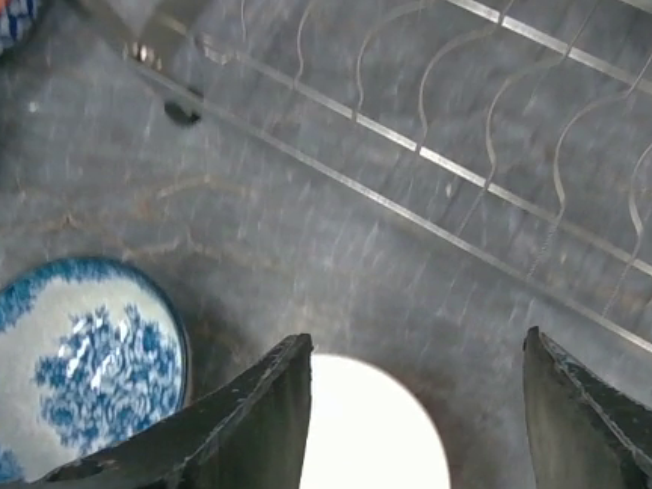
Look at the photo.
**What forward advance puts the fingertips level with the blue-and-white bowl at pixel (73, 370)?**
98 mm in the pointing direction.

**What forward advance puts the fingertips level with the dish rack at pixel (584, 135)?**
207 mm in the pointing direction.

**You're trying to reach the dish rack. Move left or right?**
The answer is right.

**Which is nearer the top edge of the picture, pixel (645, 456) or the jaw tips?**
The jaw tips are closer to the top edge than pixel (645, 456).

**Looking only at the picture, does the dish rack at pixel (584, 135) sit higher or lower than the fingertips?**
The dish rack at pixel (584, 135) is higher in the picture.

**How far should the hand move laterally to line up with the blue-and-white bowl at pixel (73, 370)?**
187 mm to the left or so.

